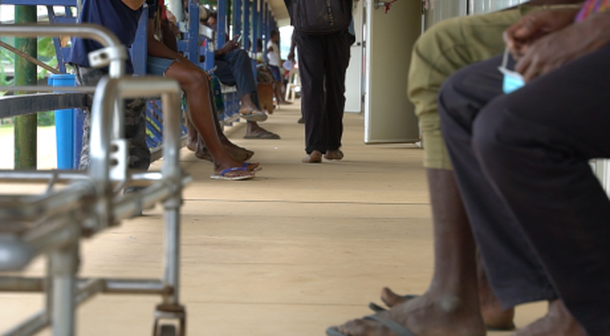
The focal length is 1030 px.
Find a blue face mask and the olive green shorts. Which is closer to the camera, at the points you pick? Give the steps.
Blue face mask: pixel (511, 77), depth ≈ 206.7 cm
Olive green shorts: pixel (448, 60), depth ≈ 232.2 cm
Comparison: 206.7 < 232.2
Closer: blue face mask
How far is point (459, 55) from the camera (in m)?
2.325
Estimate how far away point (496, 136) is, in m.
1.967
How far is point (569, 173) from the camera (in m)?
1.964
